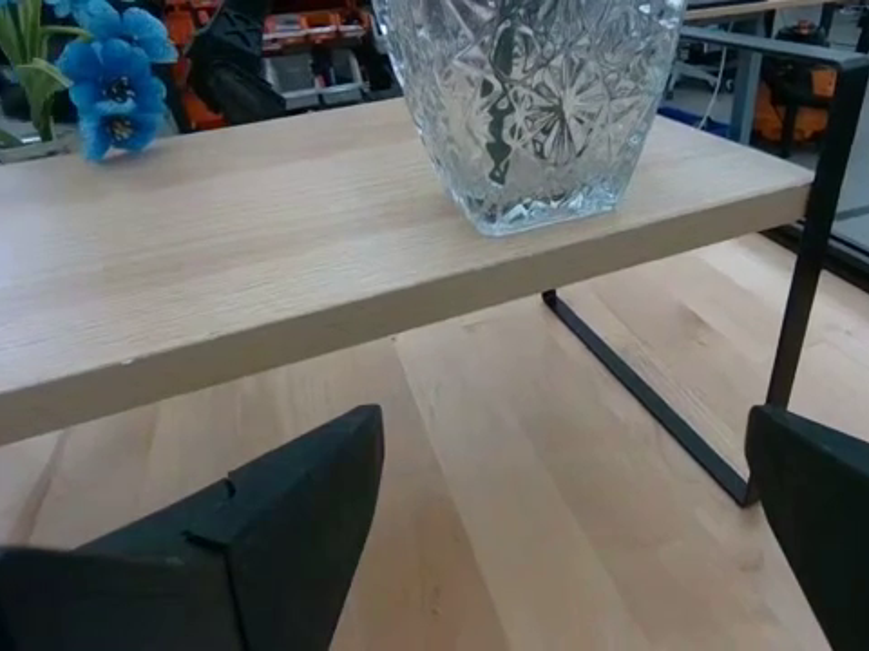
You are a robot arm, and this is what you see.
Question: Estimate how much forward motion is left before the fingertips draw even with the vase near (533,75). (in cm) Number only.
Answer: 4.7

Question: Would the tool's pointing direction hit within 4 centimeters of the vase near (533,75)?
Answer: no

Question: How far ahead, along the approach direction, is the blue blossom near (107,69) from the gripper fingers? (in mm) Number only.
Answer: 162

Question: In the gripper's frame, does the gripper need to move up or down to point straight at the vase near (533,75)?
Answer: up

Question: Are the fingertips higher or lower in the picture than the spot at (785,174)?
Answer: lower

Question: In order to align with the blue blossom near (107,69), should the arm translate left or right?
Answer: left

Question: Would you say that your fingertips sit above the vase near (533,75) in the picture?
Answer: no

